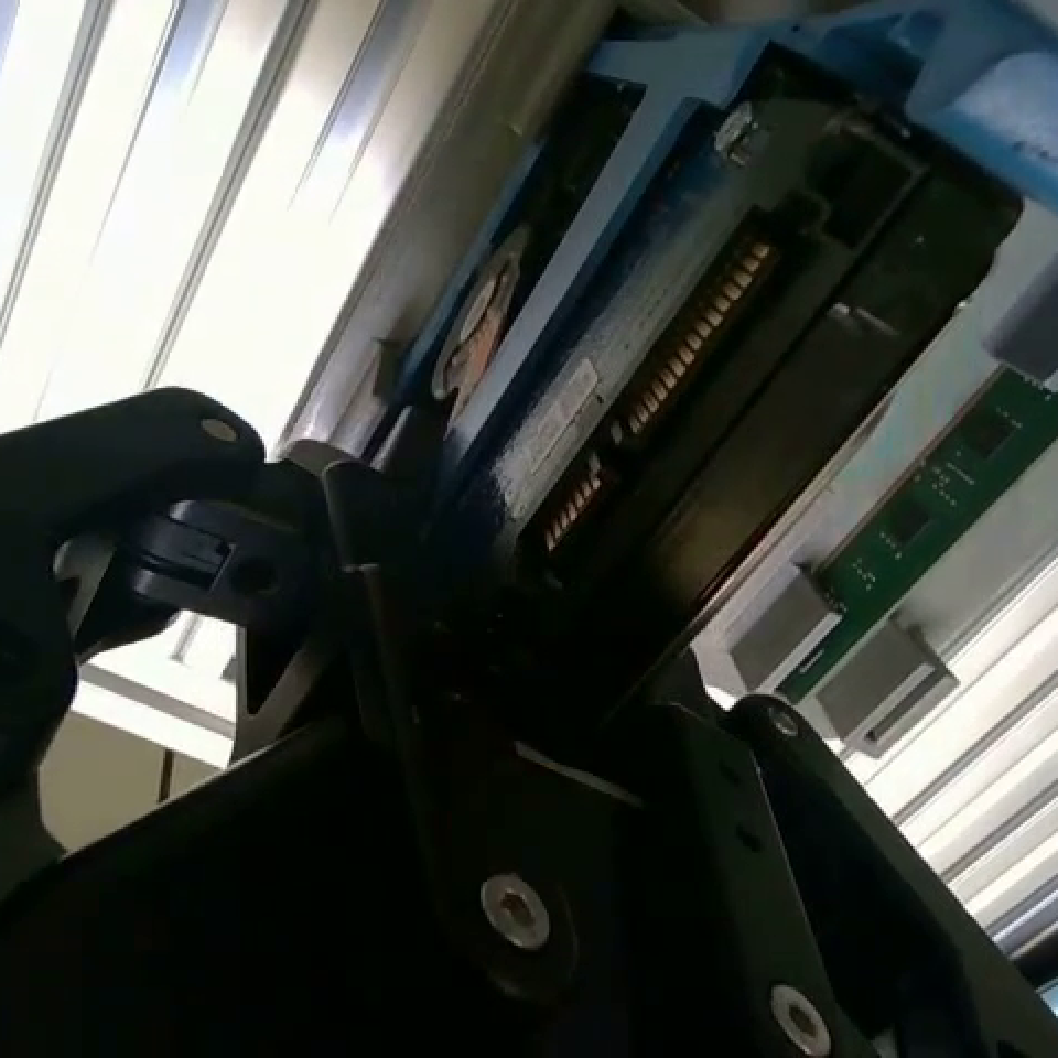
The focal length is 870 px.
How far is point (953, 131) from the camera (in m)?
0.07
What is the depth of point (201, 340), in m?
0.23
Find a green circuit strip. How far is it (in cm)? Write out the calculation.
Pixel: (1012, 424)
Edges: (927, 454), (984, 510)
Size in the image = √((984 - 927)² + (510 - 454)²) = 80 px
Real size ≈ 2.2 cm
Distance = focal length · real size / size in the image = 870 · 2.2 / 80 = 23.9 cm
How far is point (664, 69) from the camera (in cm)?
11.4
